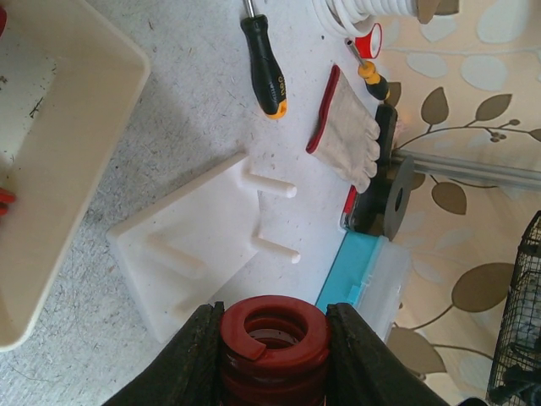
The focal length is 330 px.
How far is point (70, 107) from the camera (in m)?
0.172
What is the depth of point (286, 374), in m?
0.075
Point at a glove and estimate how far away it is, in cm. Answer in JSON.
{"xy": [344, 135], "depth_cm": 51.7}
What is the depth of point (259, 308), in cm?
9.4
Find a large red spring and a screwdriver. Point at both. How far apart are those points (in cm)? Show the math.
Large red spring: at (273, 326), depth ≈ 9.7 cm
Screwdriver: at (264, 59), depth ≈ 31.0 cm
Gap across the image ≈ 17.4 cm
Depth gap = 31.0 - 9.7 = 21.3 cm
Distance = √(gap across the image² + depth gap²) = √(17.4² + 21.3²) = 27.5 cm
